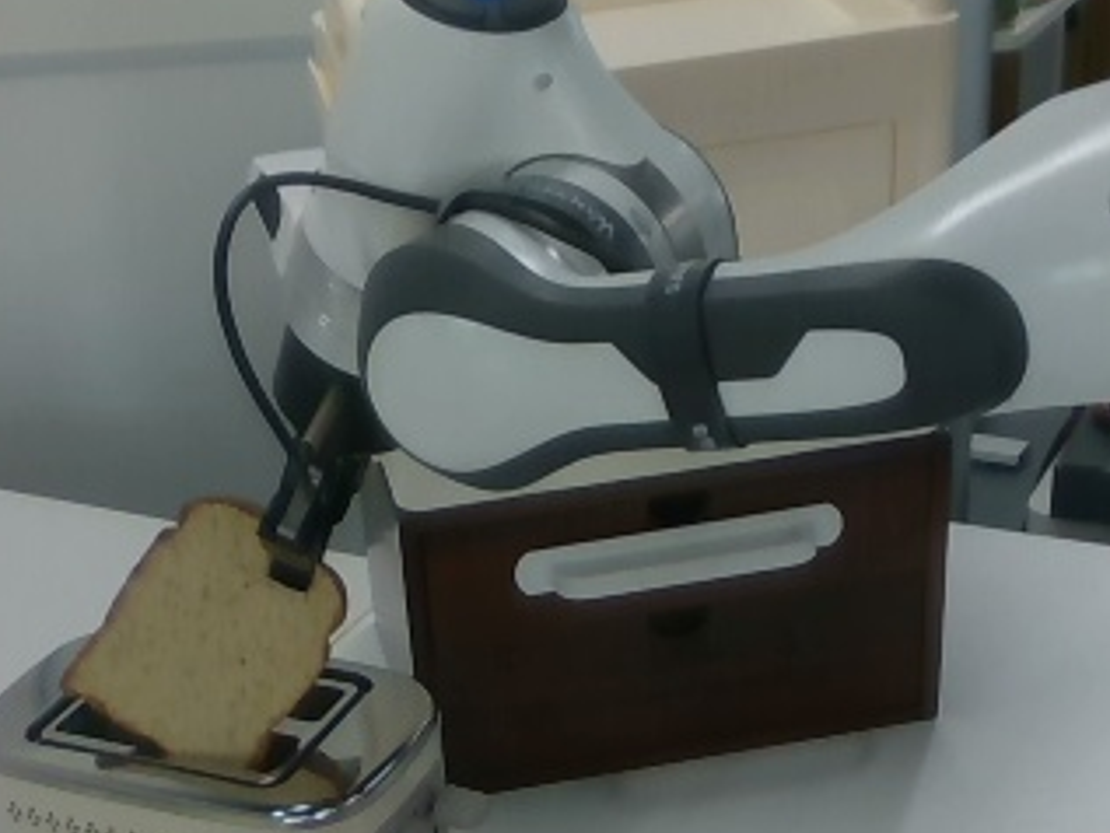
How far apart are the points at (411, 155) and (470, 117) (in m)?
0.030
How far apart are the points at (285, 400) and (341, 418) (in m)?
0.032
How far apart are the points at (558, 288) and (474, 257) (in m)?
0.035
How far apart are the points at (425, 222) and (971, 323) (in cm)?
26.0
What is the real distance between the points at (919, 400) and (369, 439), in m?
0.327
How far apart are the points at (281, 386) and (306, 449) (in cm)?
3.1
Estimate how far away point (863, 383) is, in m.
0.721
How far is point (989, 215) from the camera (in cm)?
69.7
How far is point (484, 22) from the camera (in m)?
0.810
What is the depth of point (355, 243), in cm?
89.1
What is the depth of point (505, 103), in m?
0.827
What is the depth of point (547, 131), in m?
0.833
